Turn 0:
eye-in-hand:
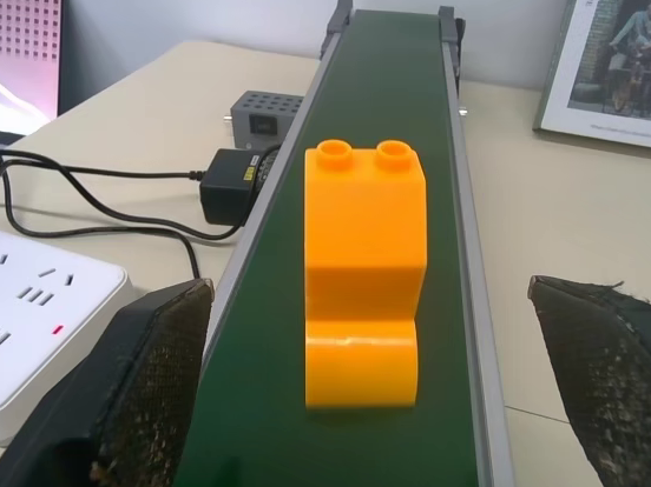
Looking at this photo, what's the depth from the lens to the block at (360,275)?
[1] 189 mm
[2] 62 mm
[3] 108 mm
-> 3
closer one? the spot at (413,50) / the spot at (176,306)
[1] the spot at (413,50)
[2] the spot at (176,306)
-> 2
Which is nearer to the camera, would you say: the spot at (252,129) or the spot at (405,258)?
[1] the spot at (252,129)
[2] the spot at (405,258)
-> 2
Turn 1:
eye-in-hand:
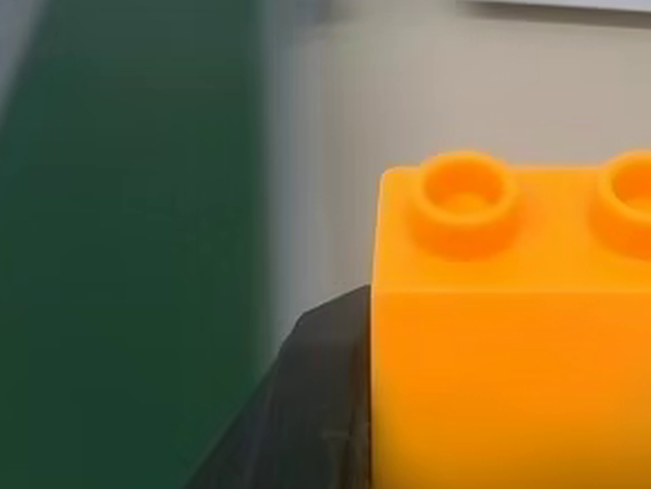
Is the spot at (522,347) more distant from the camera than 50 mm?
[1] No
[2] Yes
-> 2
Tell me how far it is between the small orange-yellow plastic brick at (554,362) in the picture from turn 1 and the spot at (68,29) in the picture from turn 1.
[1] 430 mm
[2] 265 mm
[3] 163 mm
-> 2
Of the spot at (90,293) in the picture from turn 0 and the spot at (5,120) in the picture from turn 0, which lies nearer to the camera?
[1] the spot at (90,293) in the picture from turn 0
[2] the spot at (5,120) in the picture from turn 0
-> 1
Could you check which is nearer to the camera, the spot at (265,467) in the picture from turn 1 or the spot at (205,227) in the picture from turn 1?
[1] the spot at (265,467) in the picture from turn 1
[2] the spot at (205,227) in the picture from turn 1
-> 1
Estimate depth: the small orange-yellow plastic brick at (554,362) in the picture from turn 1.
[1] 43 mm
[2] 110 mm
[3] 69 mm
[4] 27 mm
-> 3
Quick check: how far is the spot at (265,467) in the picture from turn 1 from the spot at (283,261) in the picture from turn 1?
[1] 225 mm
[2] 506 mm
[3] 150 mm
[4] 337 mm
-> 3
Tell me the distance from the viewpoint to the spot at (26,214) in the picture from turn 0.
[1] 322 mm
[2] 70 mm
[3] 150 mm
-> 1
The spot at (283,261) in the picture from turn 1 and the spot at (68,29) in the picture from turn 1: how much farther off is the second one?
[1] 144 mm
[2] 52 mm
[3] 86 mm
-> 3
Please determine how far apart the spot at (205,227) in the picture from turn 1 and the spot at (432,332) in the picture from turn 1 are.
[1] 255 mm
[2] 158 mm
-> 2
